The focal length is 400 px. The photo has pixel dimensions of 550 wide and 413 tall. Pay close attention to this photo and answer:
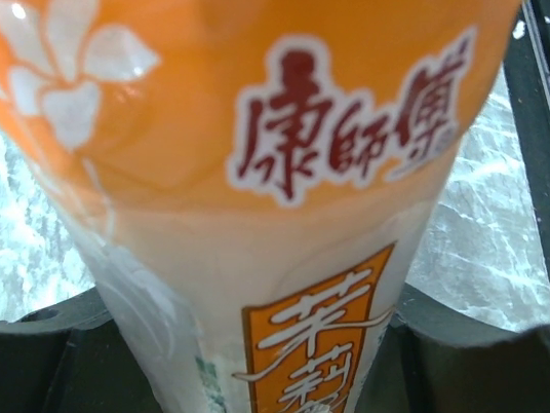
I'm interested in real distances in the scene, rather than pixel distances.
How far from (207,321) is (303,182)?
0.028 metres

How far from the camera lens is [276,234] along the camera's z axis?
0.052 m

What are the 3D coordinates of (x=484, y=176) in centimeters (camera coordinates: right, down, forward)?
(12.5, -1.8, 23.4)

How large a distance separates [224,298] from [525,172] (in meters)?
0.239

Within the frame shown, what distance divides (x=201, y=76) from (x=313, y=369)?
58 millimetres

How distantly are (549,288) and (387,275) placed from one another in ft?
0.640

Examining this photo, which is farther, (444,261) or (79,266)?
(79,266)

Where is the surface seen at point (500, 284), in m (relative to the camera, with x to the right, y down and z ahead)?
(0.122, 0.042, 0.214)

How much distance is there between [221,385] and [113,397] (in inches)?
0.88

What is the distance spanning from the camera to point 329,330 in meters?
0.069

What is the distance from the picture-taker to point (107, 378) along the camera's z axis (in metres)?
0.076

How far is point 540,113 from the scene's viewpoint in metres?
0.245

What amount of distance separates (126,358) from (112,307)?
0.017m

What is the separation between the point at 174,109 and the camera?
0.042m

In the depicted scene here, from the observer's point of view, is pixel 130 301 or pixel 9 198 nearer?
pixel 130 301

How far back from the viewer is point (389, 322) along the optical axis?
0.079 metres

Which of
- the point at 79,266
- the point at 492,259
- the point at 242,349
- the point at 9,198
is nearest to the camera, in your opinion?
the point at 242,349

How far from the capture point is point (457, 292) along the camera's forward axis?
0.709 ft

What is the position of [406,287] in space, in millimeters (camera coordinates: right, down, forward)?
(32, 19, 97)

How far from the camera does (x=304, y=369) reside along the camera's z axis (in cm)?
7.4

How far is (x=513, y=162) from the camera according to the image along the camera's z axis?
0.235m

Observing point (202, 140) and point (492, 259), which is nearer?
point (202, 140)

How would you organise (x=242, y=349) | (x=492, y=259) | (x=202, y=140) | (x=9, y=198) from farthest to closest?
(x=9, y=198) → (x=492, y=259) → (x=242, y=349) → (x=202, y=140)
